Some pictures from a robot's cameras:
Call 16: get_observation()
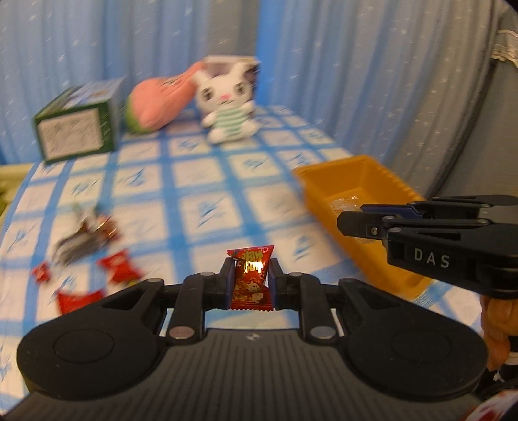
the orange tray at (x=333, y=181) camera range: 44 centimeters
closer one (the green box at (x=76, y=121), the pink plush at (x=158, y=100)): the green box
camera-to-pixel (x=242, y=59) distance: 53 centimeters
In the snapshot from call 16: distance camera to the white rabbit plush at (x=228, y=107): 51 centimeters
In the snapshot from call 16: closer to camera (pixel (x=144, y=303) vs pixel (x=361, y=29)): pixel (x=144, y=303)
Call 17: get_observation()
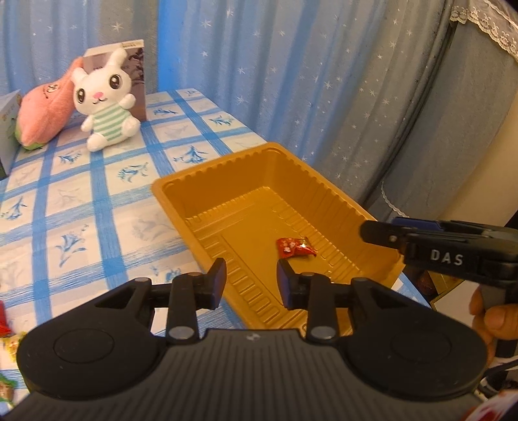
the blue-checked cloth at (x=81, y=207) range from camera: 30 centimeters
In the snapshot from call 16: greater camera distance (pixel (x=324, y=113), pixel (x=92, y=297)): pixel (x=324, y=113)
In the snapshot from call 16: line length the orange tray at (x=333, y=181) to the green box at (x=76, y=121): 55 centimeters
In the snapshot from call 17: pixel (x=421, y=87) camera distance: 82 centimeters
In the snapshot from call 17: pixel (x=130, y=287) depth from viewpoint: 9 centimeters
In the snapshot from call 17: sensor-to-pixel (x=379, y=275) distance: 26 centimeters
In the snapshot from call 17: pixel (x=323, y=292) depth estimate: 8 centimeters
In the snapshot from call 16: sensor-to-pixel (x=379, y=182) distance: 45 centimeters
